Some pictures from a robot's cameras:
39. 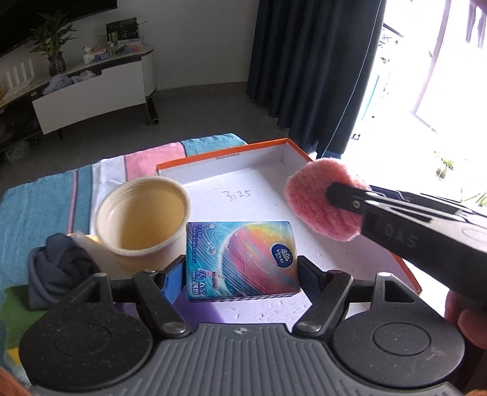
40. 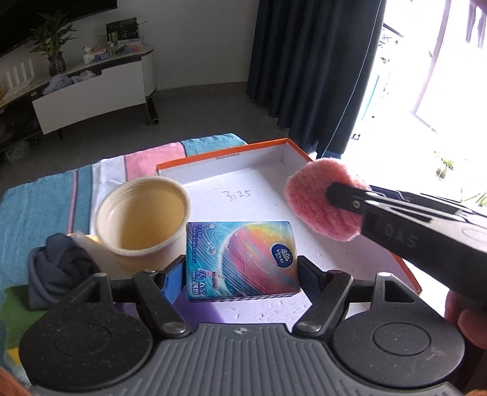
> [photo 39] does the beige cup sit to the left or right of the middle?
left
